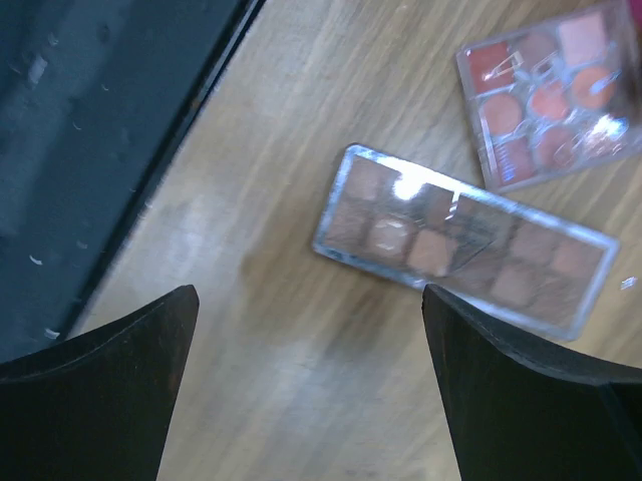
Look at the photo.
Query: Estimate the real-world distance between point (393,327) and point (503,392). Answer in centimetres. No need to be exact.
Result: 11 cm
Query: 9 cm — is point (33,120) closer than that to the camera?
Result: Nope
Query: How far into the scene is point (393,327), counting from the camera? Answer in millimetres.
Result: 191 mm
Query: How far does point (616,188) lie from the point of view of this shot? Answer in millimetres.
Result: 182 mm
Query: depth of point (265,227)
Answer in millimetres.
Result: 186 mm
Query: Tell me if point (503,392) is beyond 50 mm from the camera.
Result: Yep
